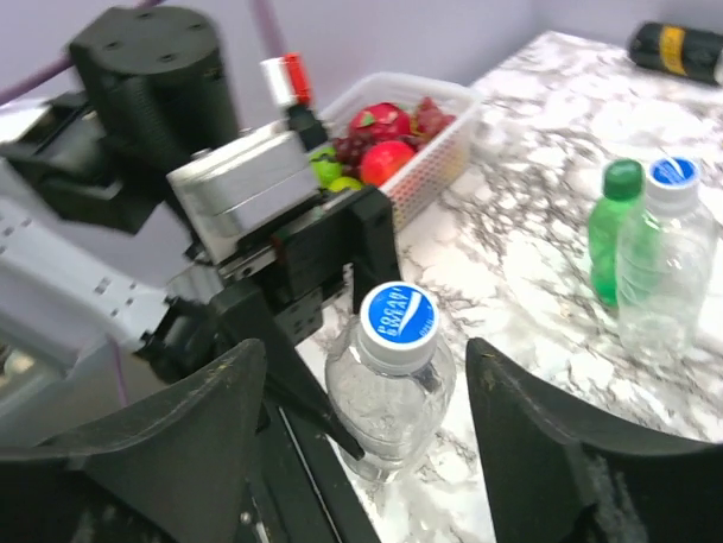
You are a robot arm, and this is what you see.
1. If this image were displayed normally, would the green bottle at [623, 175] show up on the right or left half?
right
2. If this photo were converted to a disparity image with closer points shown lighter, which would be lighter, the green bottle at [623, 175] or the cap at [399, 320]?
the cap
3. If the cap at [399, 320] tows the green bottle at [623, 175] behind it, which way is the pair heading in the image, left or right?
left
